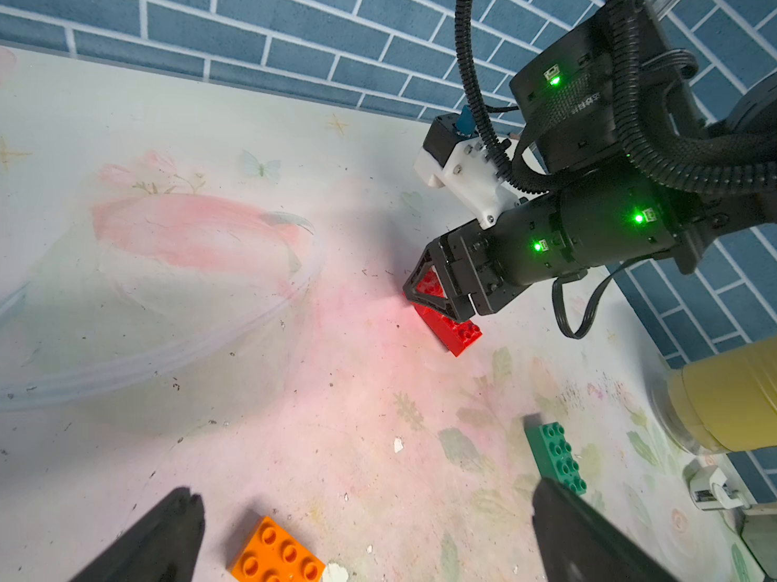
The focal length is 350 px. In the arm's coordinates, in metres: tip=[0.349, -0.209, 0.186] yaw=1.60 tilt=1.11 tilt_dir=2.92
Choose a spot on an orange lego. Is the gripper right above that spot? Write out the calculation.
Orange lego: at (278, 554)
Going straight down, the gripper lands at: (244, 517)
Error right in the picture ≈ 0.020 m
Error up in the picture ≈ -0.018 m
Picture right, in the arm's axes = (cos(yaw), sin(yaw)) = (cos(1.60), sin(1.60)) = (-0.029, 1.000)
Picture up, in the arm's axes = (-sin(yaw), cos(yaw)) = (-1.000, -0.029)
Move = error right × picture right + error up × picture up = 0.020 × (-0.029, 1.000) + (-0.018) × (-1.000, -0.029) = (0.017, 0.021) m
Goal = tip + move = (0.349, -0.209) + (0.017, 0.021) = (0.366, -0.188) m
Length of the move = √(0.017² + 0.021²) = 0.027 m
Lined up (within 0.02 m)? 0.027 ≥ 0.02, so no
